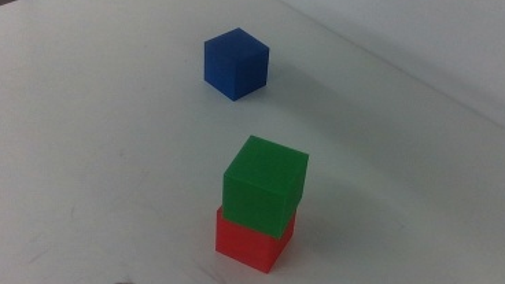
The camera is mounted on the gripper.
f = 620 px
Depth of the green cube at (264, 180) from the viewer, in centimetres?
46.2 centimetres
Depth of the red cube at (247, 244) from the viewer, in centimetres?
50.7 centimetres
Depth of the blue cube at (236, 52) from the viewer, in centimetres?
65.8 centimetres
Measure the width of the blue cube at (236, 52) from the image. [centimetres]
6.7 centimetres
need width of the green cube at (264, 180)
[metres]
0.063 metres
